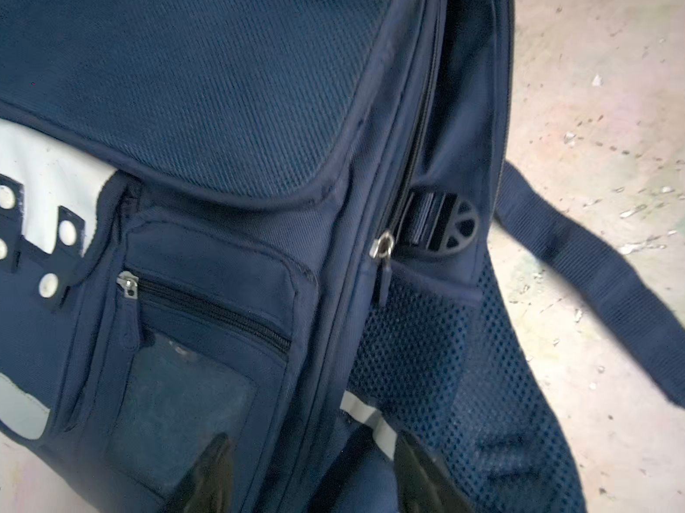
Which one are the fingertips closer to: the silver zipper slider seen at (128, 281) or the bag seen at (221, 178)?

The bag.

How far forward of the tool tip is the grey reflective strip seen at (21, 412), along the tool axis?

2.9 inches.

What lateral offset separates the grey reflective strip seen at (21, 412) from the gripper's fingertips?

Left: 7.4 inches.

